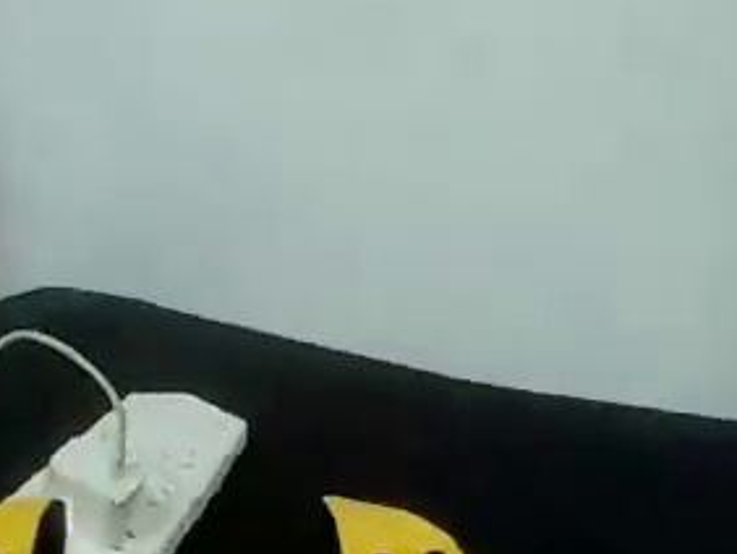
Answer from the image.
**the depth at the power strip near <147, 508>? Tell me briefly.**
The power strip near <147, 508> has a depth from the camera of 283mm.

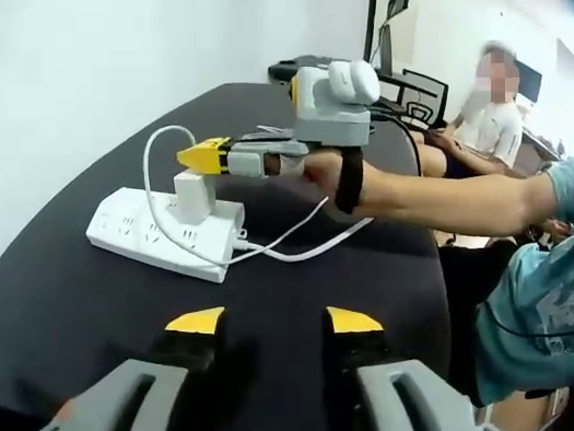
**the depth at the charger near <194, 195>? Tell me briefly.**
The charger near <194, 195> has a depth from the camera of 218mm.

